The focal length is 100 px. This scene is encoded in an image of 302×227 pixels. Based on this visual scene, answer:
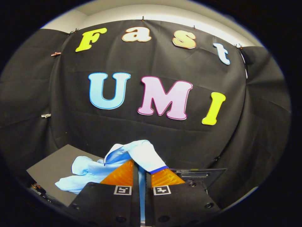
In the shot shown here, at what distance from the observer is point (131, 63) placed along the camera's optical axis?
620 mm

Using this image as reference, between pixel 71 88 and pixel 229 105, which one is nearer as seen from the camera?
pixel 71 88

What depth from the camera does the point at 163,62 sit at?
24.46 inches

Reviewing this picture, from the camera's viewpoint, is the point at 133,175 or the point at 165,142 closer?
the point at 133,175

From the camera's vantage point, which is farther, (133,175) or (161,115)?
(161,115)

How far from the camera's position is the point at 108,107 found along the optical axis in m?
0.686

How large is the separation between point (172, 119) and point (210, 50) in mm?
770

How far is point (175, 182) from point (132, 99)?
2.149 feet

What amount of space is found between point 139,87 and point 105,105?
0.943 ft

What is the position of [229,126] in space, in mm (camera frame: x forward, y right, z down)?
(726, 747, 130)

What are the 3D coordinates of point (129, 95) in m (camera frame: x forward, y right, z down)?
(0.678, -0.147, -0.141)

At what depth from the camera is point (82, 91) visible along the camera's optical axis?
631 mm

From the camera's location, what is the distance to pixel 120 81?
0.646m

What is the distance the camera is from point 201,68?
0.626 metres

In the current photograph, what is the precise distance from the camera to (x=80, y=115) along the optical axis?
0.684 metres

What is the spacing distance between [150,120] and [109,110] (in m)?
0.304

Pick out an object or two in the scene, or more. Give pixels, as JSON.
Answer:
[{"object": "dark flat panel", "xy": [56, 167]}]

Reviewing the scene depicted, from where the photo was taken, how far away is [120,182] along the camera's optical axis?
7.4 centimetres
